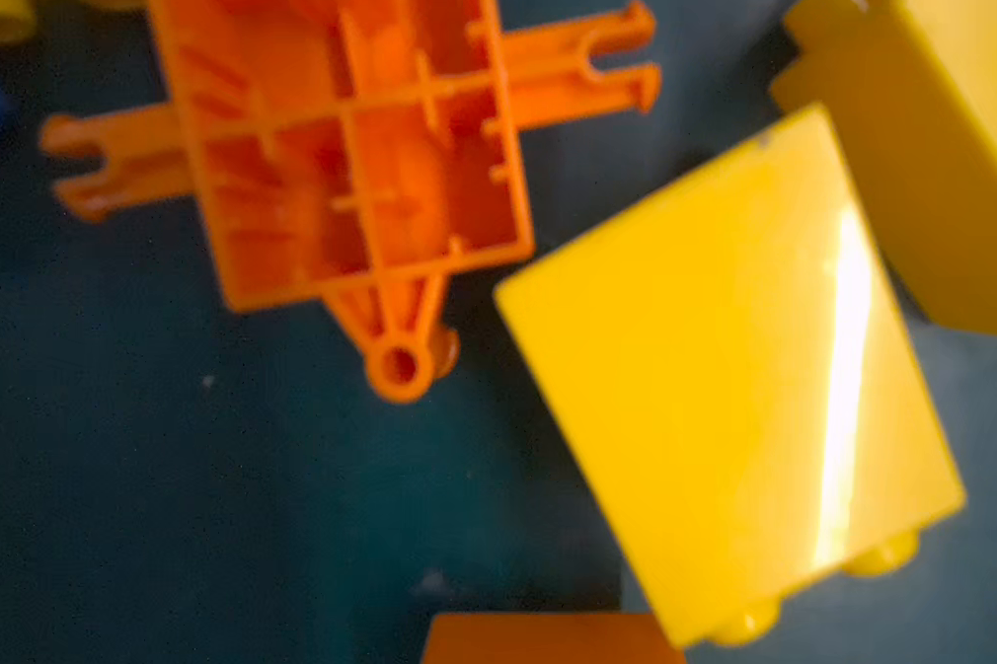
Input: Which way does the small yellow square plastic brick located at 712,331 need to move, left or right, to be horizontally centred in the photo?
Output: Left
Input: Would the gripper, opening to 77mm, be too small for the small yellow square plastic brick located at 712,331? Return a boolean.
Output: False
